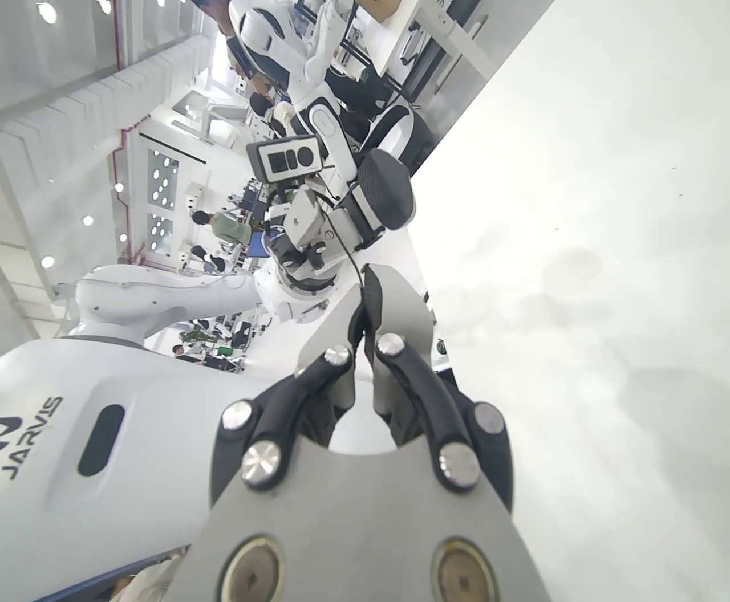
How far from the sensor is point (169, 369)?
0.372 m

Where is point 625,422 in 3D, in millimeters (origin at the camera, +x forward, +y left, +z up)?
(206, -205, -109)

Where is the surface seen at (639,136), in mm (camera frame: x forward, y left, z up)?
(253, -264, 147)

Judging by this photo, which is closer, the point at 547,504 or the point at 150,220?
the point at 547,504

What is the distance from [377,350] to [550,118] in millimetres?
422

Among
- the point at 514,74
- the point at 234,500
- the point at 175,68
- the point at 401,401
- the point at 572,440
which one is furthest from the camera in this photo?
the point at 175,68

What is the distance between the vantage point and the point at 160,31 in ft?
14.635

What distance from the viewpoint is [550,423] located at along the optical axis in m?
0.246

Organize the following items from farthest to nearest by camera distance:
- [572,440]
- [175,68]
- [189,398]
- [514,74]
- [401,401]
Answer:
[175,68] > [514,74] > [189,398] > [572,440] > [401,401]

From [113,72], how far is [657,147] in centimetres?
705.4

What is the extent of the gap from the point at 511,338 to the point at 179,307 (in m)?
0.576

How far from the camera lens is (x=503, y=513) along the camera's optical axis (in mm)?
50

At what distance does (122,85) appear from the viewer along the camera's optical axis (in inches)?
163.36

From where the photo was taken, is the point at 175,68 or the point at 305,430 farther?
the point at 175,68

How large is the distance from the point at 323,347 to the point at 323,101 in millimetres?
1819

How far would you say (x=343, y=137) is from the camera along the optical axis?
5.449 feet

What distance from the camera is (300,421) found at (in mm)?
70

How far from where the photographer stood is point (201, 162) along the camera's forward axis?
530.1 cm

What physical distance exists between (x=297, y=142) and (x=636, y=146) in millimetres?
330

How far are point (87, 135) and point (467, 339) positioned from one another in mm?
6199

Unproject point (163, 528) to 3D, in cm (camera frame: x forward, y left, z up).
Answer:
(28.9, 23.7, -27.8)

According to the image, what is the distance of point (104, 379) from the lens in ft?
1.004

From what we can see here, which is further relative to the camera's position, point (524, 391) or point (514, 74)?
point (514, 74)
